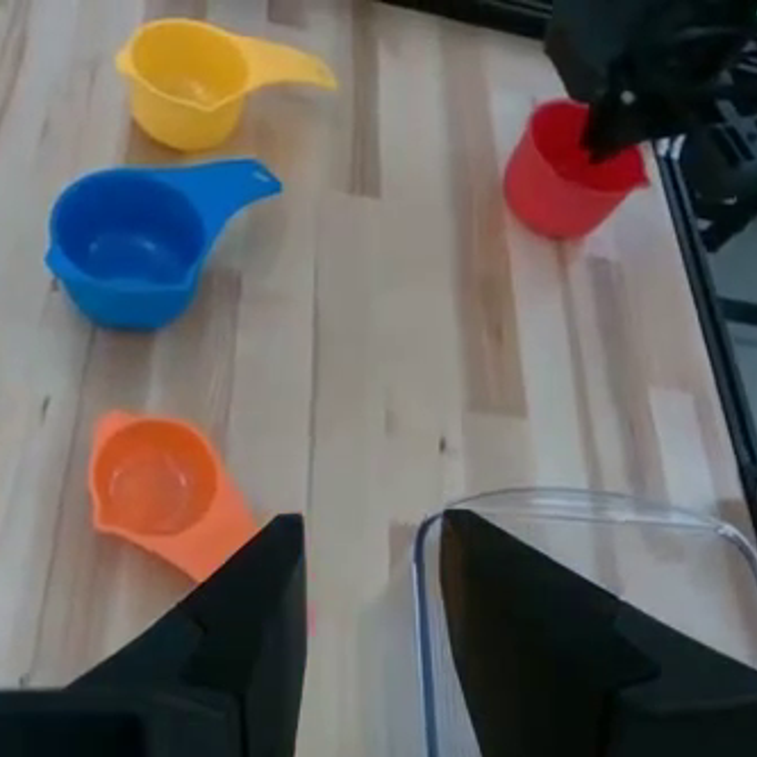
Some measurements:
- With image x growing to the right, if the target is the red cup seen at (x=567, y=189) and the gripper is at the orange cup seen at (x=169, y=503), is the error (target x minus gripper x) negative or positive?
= positive
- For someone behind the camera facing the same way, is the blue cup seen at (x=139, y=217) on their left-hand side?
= yes
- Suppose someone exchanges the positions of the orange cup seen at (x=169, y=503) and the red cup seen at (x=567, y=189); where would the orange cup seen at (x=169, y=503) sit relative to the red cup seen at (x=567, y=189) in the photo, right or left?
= right
